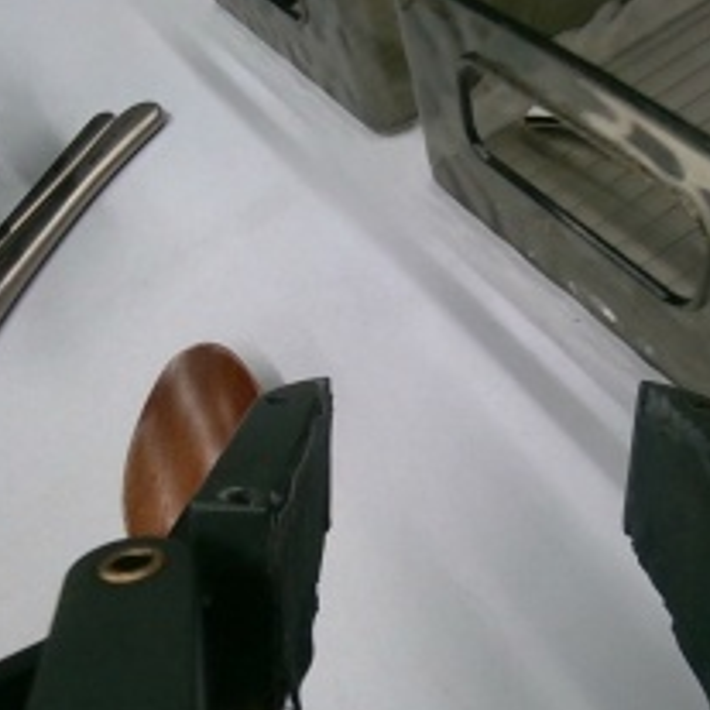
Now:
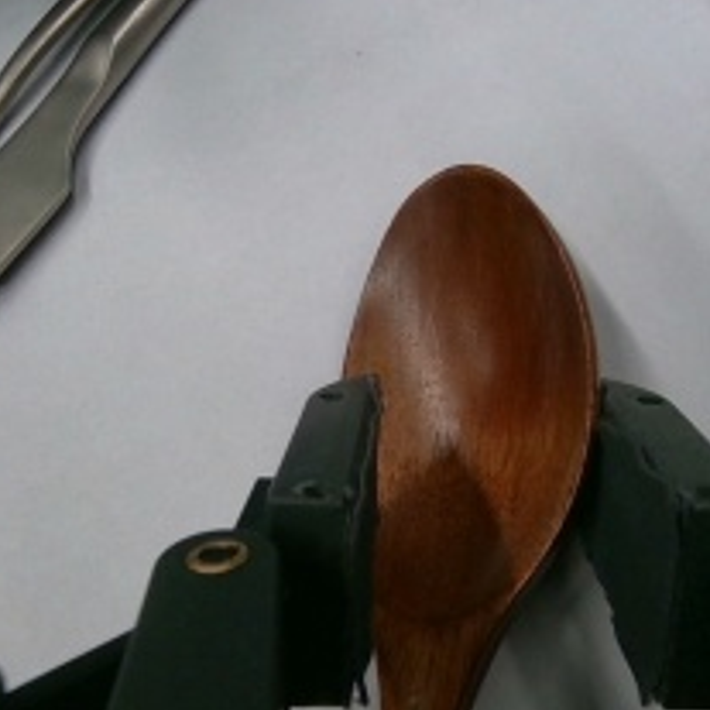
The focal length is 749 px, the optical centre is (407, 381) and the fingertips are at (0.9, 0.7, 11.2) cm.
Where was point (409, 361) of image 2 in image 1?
[159, 491]
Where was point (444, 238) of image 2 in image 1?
[190, 393]
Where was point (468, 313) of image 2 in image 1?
[208, 448]
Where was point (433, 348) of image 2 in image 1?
[175, 478]
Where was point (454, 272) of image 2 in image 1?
[196, 418]
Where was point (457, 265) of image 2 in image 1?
[199, 413]
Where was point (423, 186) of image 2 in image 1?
[173, 359]
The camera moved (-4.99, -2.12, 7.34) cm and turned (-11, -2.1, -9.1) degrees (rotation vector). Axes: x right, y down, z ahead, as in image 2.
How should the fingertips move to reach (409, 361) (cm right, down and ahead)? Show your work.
In image 1: (159, 491)
Lens distortion: small
Corrected for the turn = (159, 491) rotated by (11, 2.1, 9.1) degrees = (187, 309)
Parallax in x = 187 − 409 = -222 px
Pixels from centre = 187 − 407 = -220 px
Depth = (focal length × move right − pixels from centre × move ahead) / parallax = (749 × (-4.99) − (-220) × 7.34) / (-222) = (-3737.51 − (-1614.8)) / (-222) = -2122.71 / (-222) = 9.6 cm
Right of the camera = (x − centre x) × depth / focal length = (409 − 407) × 9.6 / 749 = 0.0 cm
Down from the camera = (y − centre y) × depth / focal length = (361 − 381) × 9.6 / 749 = -0.3 cm
Offset = (right, down, depth) − fingertips = (0.0, -0.3, 9.6) − (0.9, 0.7, 11.2) = (-0.9, -1.0, -1.6) cm
Between the fingers? maybe
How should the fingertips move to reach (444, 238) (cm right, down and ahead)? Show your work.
In image 1: (190, 393)
Lens distortion: small
Corrected for the turn = (190, 393) rotated by (11, 2.1, 9.1) degrees = (228, 216)
Parallax in x = 228 − 444 = -216 px
Pixels from centre = 228 − 407 = -179 px
Depth = (focal length × move right − pixels from centre × move ahead) / parallax = (749 × (-4.99) − (-179) × 7.34) / (-216) = (-3737.51 − (-1313.86)) / (-216) = -2423.65 / (-216) = 11.2 cm
Right of the camera = (x − centre x) × depth / focal length = (444 − 407) × 11.2 / 749 = 0.6 cm
Down from the camera = (y − centre y) × depth / focal length = (238 − 381) × 11.2 / 749 = -2.1 cm
Offset = (right, down, depth) − fingertips = (0.6, -2.1, 11.2) − (0.9, 0.7, 11.2) = (-0.3, -2.8, 0.0) cm
Between the fingers? no
